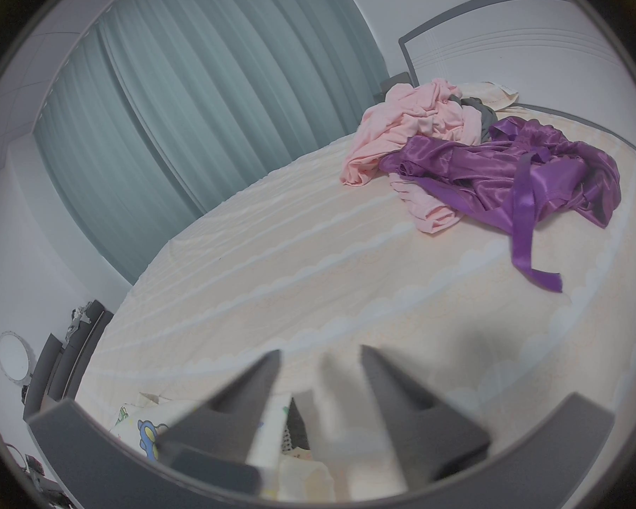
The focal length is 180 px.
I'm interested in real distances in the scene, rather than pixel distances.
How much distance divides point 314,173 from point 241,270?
35.8 centimetres

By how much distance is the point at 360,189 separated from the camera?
0.288m

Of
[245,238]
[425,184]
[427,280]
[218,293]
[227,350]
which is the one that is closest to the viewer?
[427,280]

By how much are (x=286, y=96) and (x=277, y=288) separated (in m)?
1.303

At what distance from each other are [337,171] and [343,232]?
0.271 meters

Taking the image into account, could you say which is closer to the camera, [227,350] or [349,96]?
[227,350]

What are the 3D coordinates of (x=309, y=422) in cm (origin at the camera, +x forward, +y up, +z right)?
(8.6, -10.1, -0.5)

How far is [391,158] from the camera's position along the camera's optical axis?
0.817 feet

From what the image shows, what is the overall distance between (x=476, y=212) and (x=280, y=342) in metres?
0.204

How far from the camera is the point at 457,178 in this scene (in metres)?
0.160

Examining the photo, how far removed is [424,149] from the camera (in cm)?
19.5

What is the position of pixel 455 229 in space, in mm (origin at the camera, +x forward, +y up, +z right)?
(144, 23, 127)

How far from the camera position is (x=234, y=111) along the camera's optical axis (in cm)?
94.6

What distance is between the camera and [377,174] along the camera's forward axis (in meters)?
0.304

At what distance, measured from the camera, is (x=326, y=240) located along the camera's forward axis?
8.69 inches

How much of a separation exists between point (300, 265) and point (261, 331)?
0.083 meters

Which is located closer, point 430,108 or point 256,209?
point 430,108

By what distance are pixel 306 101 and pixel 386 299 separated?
4.394 ft

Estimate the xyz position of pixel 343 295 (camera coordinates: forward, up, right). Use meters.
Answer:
(0.149, -0.034, 0.021)

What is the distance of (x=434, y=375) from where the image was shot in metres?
0.079

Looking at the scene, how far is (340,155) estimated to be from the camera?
52.9 cm

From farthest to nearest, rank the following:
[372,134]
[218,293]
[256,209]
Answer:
[256,209], [372,134], [218,293]

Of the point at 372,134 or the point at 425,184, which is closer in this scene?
the point at 425,184
